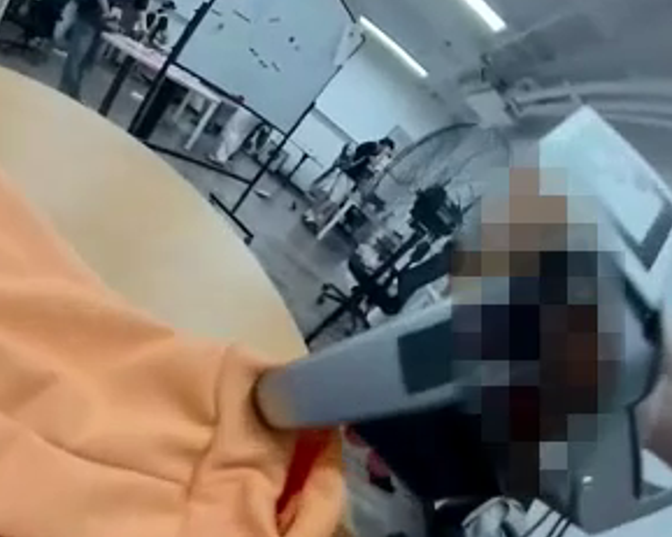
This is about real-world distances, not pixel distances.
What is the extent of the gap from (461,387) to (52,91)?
0.687 meters

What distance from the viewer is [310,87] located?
237.6cm

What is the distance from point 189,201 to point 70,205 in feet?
0.641

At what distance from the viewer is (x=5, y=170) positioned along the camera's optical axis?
0.234m

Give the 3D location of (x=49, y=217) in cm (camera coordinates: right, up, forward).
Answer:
(-22.1, 5.7, 23.1)

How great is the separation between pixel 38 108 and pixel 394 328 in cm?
55.0

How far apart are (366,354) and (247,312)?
25.2cm

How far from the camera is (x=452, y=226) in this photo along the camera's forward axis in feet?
5.122

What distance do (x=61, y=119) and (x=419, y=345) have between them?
0.538 m

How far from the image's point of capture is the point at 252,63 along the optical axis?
1901 millimetres

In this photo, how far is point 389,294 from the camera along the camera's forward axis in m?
2.847

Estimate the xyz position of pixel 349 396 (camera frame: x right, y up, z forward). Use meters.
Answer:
(0.005, -0.037, 0.101)

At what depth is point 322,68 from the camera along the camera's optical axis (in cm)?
232.9

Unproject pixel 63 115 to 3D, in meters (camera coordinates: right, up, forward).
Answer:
(-0.357, 0.247, 0.412)

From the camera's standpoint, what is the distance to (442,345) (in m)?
0.094

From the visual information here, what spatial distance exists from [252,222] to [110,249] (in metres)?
3.065

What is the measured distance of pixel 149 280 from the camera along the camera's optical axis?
263 mm

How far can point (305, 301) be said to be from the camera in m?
2.751
